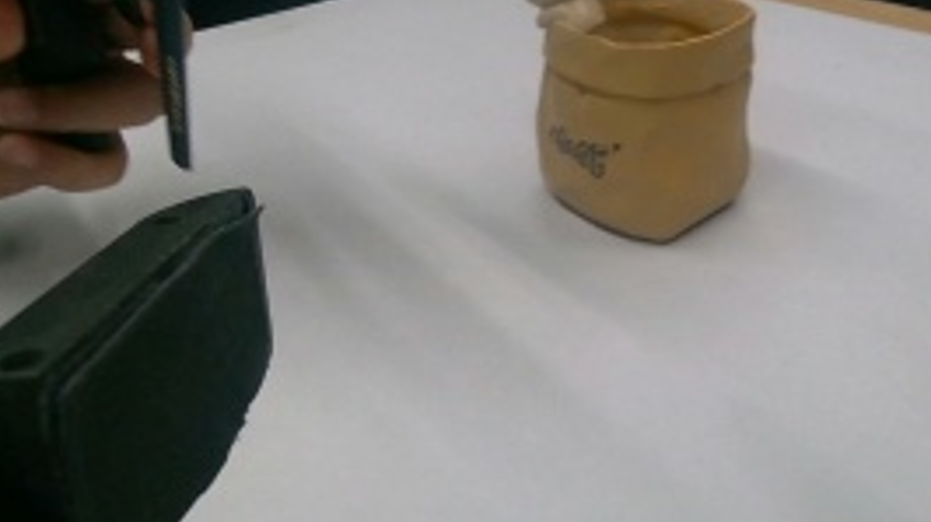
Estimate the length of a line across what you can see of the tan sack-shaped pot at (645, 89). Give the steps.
True span ≈ 7.5 cm
Edges: (541, 106), (744, 115)
Apparent span = √((744 - 541)² + (115 - 106)²) = 203 px
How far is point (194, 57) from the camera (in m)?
0.513
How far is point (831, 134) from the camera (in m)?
0.350
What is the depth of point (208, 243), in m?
0.078
